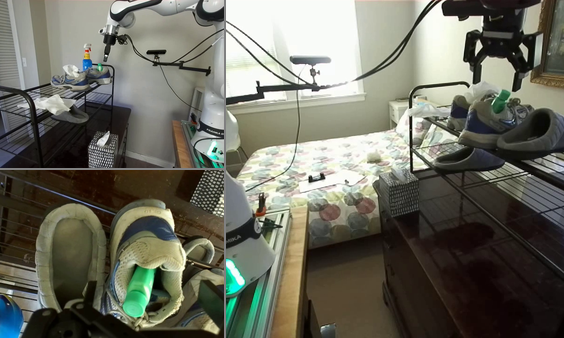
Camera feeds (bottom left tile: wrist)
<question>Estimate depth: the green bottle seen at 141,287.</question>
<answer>0.194 metres</answer>
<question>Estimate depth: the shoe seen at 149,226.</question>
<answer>0.205 metres</answer>
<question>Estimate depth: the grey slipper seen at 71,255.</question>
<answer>0.255 metres</answer>
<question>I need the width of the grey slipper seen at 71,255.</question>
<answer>0.087 metres</answer>
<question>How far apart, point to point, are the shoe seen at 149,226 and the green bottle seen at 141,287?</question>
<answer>0.067 metres</answer>
